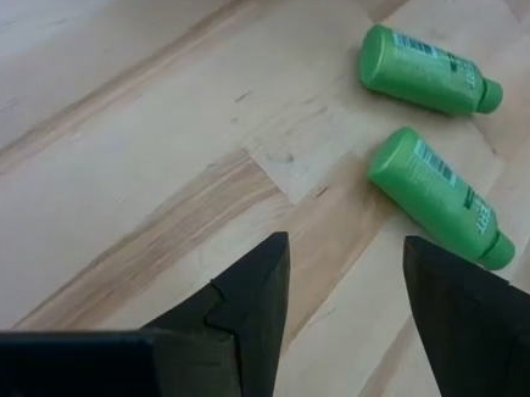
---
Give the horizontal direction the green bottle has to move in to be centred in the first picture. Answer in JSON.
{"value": "left"}
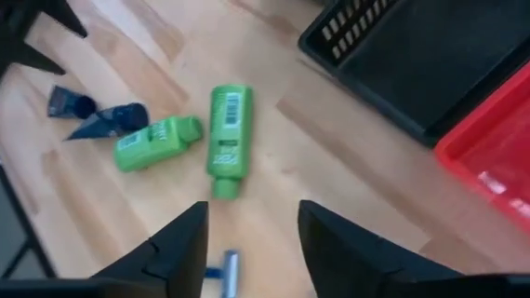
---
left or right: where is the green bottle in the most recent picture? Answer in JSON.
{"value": "left"}
